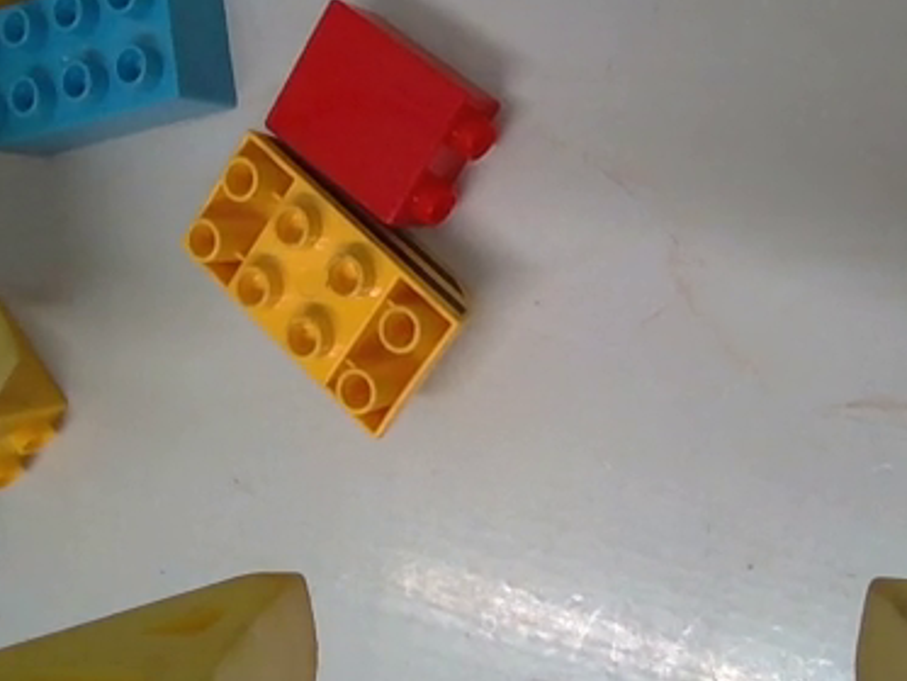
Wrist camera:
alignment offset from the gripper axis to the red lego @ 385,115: Left: 4.0 cm, then up: 1.6 cm
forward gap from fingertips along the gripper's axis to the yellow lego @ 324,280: 10.1 cm
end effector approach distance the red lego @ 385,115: 11.8 cm
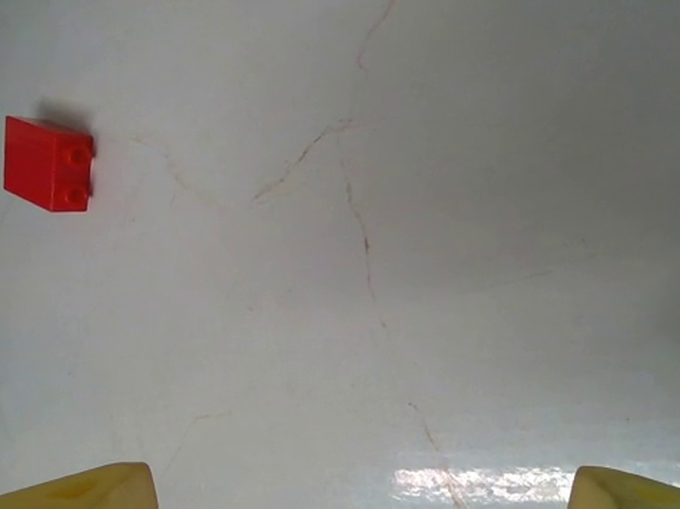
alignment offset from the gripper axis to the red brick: Left: 12.2 cm, then up: 1.9 cm
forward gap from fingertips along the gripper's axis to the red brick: 14.7 cm
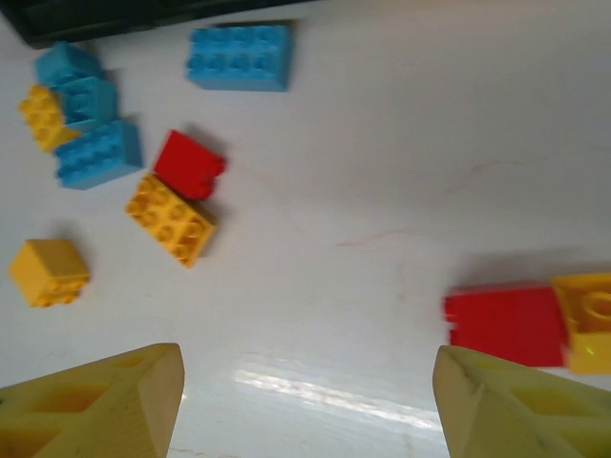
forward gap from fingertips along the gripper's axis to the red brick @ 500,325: 5.1 cm
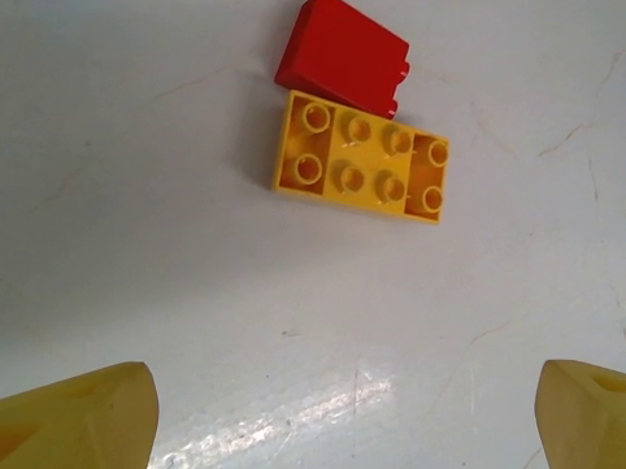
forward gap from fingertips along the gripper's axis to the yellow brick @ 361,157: 8.7 cm
